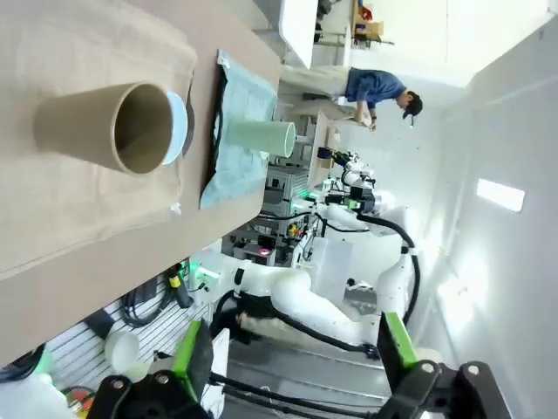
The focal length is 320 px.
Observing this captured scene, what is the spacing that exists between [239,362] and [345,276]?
210.1cm

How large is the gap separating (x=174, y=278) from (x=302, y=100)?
2410 mm

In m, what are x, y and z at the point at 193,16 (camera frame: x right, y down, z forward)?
(-0.165, -0.387, 0.515)

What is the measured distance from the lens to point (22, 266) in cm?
29.4

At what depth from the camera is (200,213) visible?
0.744 m

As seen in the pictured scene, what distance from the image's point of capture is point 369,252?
4.485 meters

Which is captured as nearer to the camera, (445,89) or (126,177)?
(126,177)

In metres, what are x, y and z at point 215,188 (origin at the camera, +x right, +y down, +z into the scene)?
(-0.149, -0.065, 0.747)

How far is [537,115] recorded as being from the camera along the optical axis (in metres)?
2.119

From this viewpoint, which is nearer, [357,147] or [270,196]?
[270,196]

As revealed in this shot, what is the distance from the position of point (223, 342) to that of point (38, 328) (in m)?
1.075

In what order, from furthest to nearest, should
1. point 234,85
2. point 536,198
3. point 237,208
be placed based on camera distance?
point 536,198, point 237,208, point 234,85

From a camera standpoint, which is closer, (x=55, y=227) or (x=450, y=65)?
(x=55, y=227)

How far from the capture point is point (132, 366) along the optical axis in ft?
2.365

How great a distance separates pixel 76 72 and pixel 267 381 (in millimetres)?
4088

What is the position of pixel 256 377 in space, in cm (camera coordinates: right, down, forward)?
(-27.4, 209.9, 372.1)

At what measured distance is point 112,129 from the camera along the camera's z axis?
222mm

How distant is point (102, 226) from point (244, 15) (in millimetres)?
2782

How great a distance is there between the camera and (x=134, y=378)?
0.711 meters

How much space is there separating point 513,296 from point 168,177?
113.66 inches

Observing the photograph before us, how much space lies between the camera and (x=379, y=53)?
3.437m

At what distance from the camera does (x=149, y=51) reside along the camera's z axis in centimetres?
41.8

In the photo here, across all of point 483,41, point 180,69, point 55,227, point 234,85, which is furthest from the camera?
point 483,41
